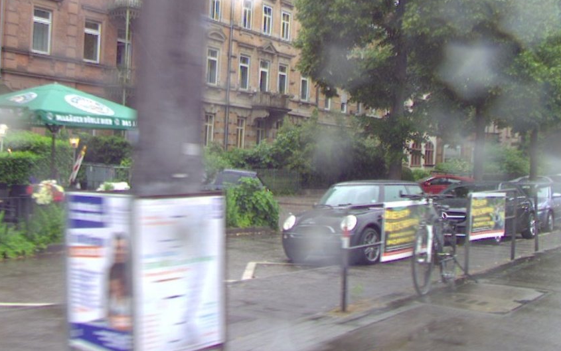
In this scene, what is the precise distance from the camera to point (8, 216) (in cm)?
1201

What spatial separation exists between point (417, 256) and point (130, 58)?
90.3 ft

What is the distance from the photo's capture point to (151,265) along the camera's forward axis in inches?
408

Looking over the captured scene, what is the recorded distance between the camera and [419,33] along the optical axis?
26.4 meters

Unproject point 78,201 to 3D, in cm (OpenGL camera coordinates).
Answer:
(-122, -15, -382)

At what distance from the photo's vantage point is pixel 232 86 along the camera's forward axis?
128 feet

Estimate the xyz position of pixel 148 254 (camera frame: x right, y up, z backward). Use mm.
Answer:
(-2394, -1379, -11744)

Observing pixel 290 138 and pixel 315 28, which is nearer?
pixel 315 28

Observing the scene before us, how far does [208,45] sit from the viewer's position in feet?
122

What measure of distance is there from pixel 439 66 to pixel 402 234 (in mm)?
22829

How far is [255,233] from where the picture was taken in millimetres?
17389

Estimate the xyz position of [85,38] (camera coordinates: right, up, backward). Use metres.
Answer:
(-10.69, 7.23, -34.83)

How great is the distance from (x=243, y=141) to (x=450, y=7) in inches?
774

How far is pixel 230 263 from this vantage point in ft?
35.9

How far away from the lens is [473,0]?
23239mm

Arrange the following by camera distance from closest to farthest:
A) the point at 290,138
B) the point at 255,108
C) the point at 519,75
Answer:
1. the point at 519,75
2. the point at 290,138
3. the point at 255,108

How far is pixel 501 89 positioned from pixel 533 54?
183cm

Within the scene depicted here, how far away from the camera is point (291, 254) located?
486 inches

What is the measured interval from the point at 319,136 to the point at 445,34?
11.8 meters

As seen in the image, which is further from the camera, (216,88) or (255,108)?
(255,108)

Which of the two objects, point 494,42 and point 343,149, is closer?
point 494,42

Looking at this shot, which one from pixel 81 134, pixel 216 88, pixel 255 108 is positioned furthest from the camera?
pixel 255 108

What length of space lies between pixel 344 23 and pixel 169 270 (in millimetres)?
18738
